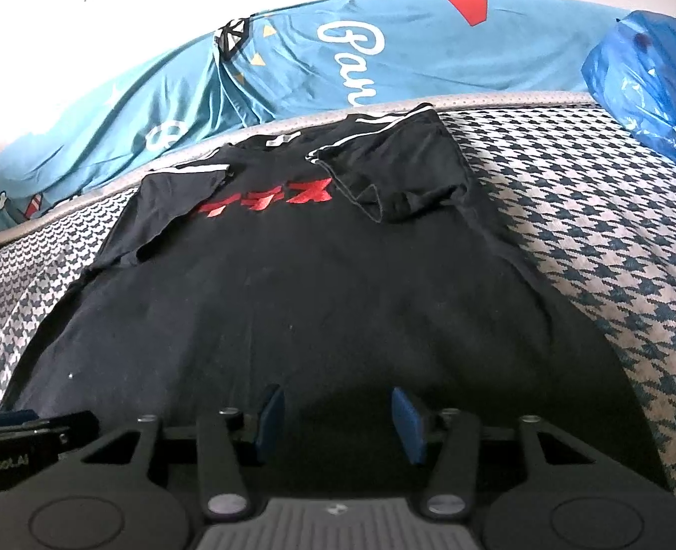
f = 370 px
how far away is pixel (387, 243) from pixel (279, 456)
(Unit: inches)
Best guess: 5.9 in.

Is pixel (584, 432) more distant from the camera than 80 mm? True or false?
true

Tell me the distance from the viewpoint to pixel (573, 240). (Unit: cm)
22.0 cm, roughly.

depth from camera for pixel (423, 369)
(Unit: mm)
Pixel (423, 369) sits about 169 mm away.

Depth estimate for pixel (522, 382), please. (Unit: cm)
Close to 14.9 cm.

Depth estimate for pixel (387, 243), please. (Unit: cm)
Around 24.5 cm.

